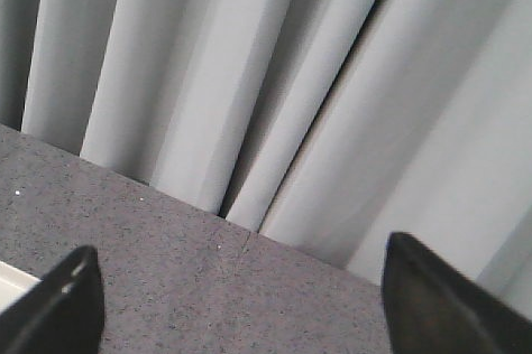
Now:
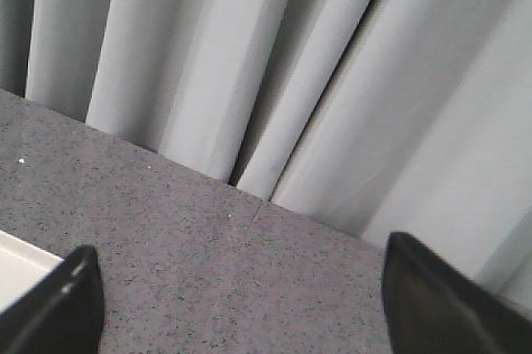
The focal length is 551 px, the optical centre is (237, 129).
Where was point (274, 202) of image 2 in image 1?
[262, 233]
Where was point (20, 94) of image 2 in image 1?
[17, 128]
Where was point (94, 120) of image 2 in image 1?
[89, 153]
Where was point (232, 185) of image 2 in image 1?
[222, 217]
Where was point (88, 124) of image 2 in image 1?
[82, 158]
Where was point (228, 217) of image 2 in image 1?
[217, 248]
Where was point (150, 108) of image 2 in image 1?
[143, 141]
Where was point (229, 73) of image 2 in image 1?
[220, 109]
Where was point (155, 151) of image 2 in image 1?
[146, 184]
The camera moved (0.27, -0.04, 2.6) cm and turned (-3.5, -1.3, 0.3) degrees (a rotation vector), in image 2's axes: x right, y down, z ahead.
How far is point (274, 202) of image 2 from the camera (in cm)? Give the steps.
Same point in image 1: (262, 233)
Lens distortion: small
Corrected for the turn = (262, 233) rotated by (3.5, 1.3, -0.3) degrees = (275, 198)
Disparity in y = 198 - 202 = -4 px, too small to triangulate
Depth by eye ≈ 63.8 cm
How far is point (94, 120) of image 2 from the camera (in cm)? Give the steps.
Same point in image 1: (89, 153)
Lens distortion: small
Corrected for the turn = (89, 153) rotated by (3.5, 1.3, -0.3) degrees = (102, 120)
Disparity in x = 102 - 94 = 8 px, too small to triangulate
Depth by eye ≈ 66.1 cm
